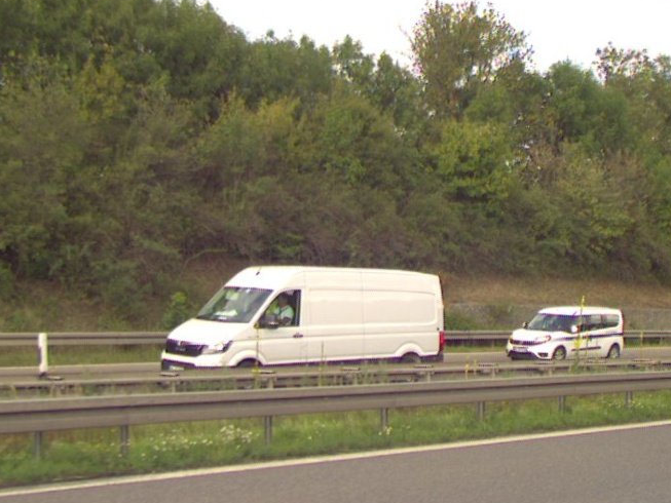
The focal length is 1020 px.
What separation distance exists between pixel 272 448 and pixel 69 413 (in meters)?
2.51

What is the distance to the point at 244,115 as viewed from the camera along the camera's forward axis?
39.4 meters

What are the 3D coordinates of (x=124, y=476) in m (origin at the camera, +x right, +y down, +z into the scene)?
(-1.99, 2.04, 9.42)

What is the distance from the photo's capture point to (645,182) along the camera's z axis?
189 feet

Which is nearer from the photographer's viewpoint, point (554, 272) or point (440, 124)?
point (554, 272)

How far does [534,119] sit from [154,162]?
27377mm

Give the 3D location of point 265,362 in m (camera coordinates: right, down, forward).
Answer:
(-1.23, 1.88, 17.72)

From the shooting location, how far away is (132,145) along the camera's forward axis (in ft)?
108

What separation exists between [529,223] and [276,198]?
54.8 feet

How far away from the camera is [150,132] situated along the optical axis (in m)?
32.8

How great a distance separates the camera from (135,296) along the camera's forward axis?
2964cm

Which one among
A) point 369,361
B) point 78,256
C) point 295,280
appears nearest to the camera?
point 369,361

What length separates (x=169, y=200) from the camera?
33.0 m

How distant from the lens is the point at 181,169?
111ft

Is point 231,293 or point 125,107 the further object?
point 125,107

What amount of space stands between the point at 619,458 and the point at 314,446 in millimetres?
3410

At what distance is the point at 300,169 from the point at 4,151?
1120cm

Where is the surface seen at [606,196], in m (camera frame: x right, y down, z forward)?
(13.68, -2.63, 52.47)

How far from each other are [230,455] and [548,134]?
4467 cm

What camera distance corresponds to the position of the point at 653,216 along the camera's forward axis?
181 ft

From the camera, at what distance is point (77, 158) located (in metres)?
30.8

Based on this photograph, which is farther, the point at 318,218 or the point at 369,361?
the point at 318,218

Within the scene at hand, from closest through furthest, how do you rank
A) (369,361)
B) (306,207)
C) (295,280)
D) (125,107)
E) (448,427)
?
1. (448,427)
2. (369,361)
3. (295,280)
4. (306,207)
5. (125,107)
